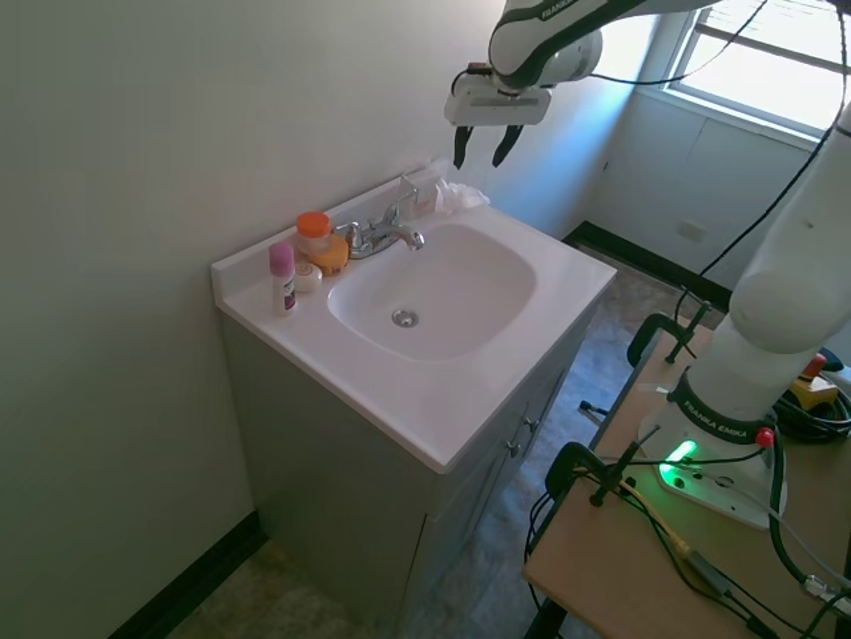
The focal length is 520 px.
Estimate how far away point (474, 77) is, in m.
0.866
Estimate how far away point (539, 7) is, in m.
0.675
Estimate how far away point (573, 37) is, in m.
0.658
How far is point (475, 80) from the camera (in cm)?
87.0
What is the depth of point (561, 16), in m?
0.654
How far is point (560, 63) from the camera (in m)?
0.736
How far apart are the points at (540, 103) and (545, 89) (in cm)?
3.8
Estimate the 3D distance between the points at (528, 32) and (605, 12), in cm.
10.7
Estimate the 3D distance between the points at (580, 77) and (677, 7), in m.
0.196
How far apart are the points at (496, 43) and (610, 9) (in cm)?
16.4
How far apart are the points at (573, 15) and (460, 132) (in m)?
0.327
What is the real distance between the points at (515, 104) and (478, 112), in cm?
7.6
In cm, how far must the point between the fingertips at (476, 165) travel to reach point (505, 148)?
6.4
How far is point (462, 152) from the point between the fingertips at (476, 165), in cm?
6.5
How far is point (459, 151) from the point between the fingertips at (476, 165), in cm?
6.8
